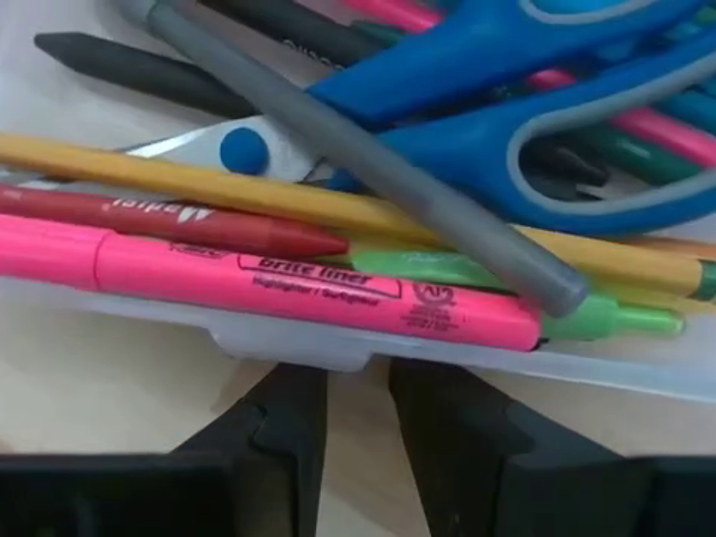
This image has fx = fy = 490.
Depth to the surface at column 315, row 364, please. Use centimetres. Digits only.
8.5
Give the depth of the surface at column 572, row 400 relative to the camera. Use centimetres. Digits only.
11.2
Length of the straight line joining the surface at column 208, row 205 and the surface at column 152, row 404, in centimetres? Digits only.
5.2
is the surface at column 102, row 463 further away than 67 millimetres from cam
Nope.
